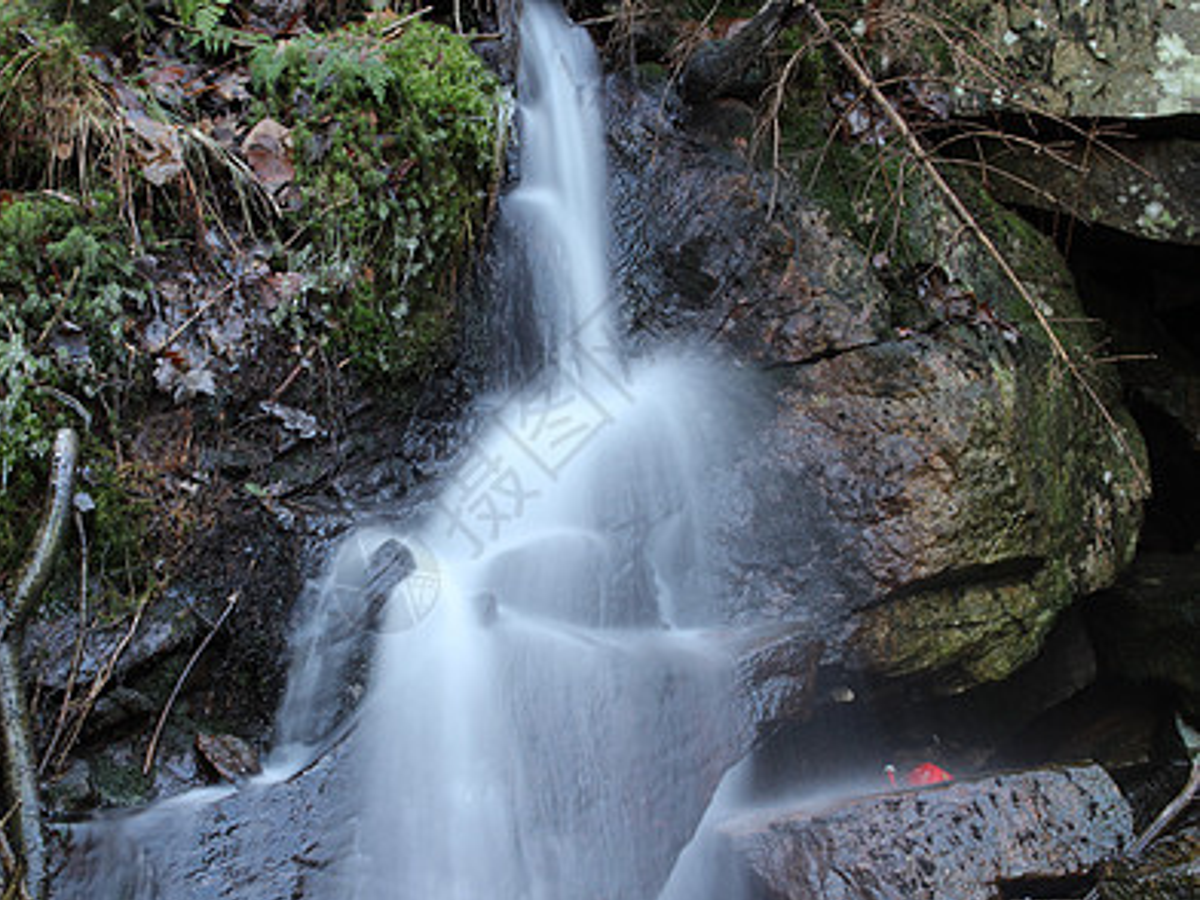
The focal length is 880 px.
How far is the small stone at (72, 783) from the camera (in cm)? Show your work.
Edges: (74, 759), (74, 814)
Actual size ≈ 17.4 cm
Size in the image = 814 - 759 = 55 px
Depth = focal length * actual size / size in the image = 880 * 17.4 / 55 = 278.4 cm
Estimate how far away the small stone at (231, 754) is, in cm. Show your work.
Edges: (202, 732), (248, 778)
Actual size ≈ 22.7 cm
Size in the image = sqrt((248 - 202)^2 + (778 - 732)^2) = 65 px
Depth = focal length * actual size / size in the image = 880 * 22.7 / 65 = 307.3 cm
